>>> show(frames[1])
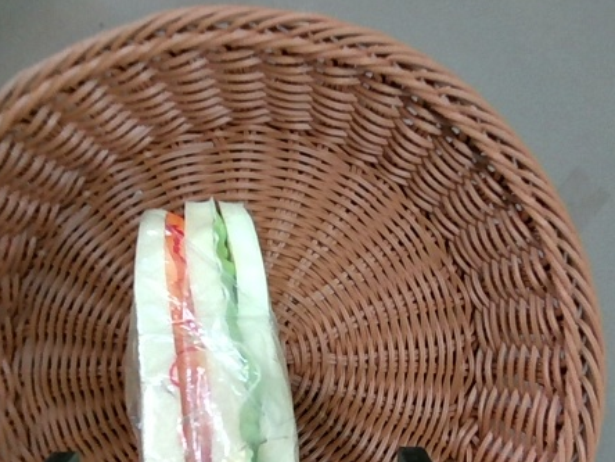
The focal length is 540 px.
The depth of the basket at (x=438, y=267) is 10 inches.
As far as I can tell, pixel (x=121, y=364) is 10 inches from the camera.
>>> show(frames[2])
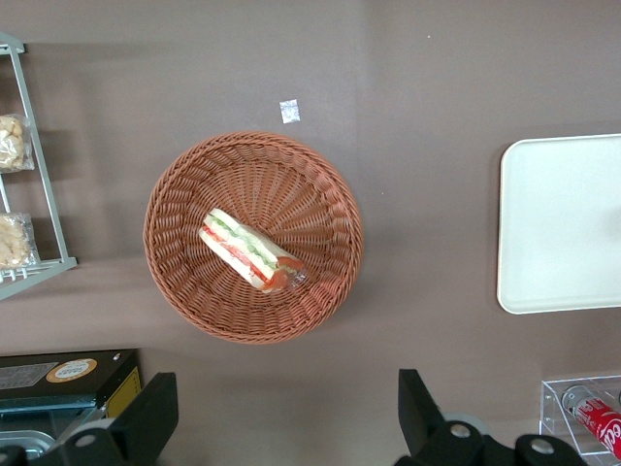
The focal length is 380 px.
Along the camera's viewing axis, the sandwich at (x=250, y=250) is 18 inches out.
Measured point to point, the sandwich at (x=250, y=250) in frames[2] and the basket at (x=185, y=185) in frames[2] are 6 inches apart.
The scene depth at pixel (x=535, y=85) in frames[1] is 11 inches.
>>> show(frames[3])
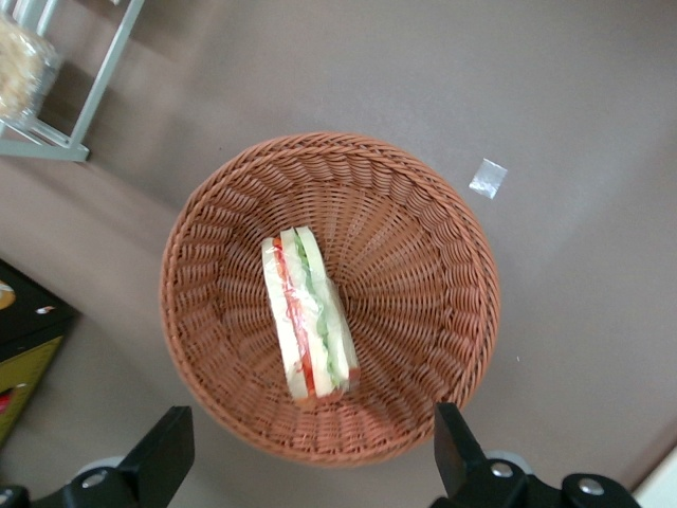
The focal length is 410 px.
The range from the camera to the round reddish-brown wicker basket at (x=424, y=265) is 15 inches.
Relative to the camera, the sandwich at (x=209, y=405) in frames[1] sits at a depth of 7 inches.
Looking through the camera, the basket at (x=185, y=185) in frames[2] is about 20 inches away.
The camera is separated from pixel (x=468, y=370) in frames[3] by 14 inches.
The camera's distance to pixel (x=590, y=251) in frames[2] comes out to 23 inches.
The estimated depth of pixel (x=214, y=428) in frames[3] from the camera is 17 inches.
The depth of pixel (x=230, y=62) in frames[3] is 15 inches.
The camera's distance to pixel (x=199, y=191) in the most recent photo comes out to 14 inches.
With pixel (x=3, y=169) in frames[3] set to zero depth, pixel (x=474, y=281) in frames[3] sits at -3 inches.
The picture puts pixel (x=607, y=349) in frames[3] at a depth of 16 inches.
